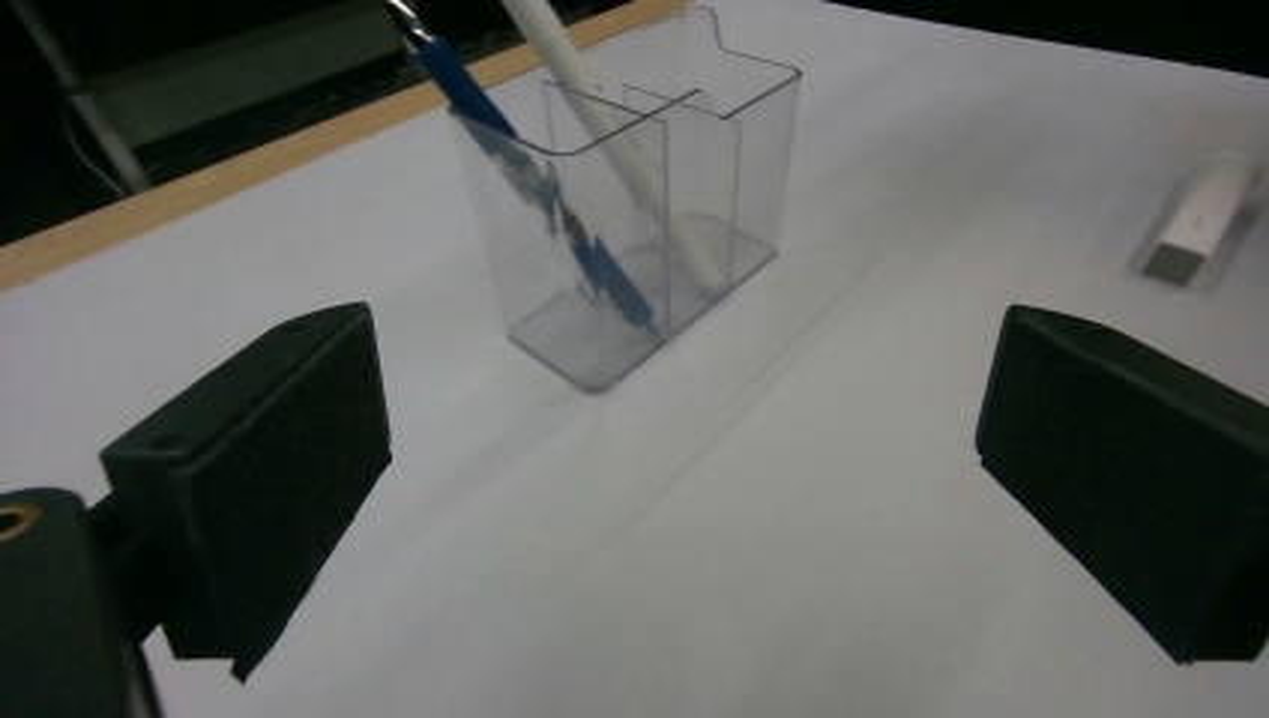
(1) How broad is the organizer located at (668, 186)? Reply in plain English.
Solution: From the image, the width of the organizer located at (668, 186) is estimated at 5.2 inches.
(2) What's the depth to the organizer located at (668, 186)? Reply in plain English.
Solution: Along the camera's viewing axis, the organizer located at (668, 186) is 8.8 inches out.
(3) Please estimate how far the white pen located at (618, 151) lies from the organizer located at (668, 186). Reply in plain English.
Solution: The segment joining the white pen located at (618, 151) and the organizer located at (668, 186) has a length of 1.3 inches.
